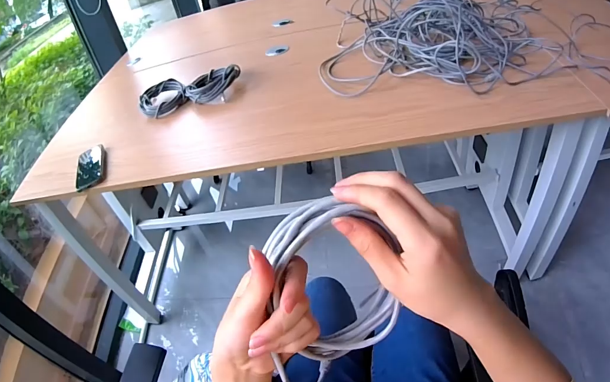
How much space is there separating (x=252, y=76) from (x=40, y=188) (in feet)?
2.027

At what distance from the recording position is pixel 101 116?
0.929 meters

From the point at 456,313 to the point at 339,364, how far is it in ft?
1.343

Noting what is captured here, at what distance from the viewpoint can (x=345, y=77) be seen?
76.9 centimetres

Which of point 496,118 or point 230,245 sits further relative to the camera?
point 230,245

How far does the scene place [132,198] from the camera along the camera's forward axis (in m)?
1.172

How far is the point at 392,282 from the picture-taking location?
227 mm

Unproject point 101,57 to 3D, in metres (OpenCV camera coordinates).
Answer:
(-0.867, -0.555, 1.294)

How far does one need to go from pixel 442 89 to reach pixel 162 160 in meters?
0.577

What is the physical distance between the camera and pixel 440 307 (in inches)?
8.73

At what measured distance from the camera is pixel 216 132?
28.16 inches

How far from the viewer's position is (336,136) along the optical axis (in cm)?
63.5

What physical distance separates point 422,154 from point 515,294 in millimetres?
1754

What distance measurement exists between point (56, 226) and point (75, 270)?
0.530 meters

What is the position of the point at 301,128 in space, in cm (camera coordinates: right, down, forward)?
(-0.6, -11.5, 66.9)

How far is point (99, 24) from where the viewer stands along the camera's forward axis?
3.943 feet

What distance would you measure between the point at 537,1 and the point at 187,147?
1.206m

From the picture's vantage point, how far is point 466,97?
2.107 ft

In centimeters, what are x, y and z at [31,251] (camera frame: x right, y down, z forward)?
(-120.8, 29.4, 126.7)
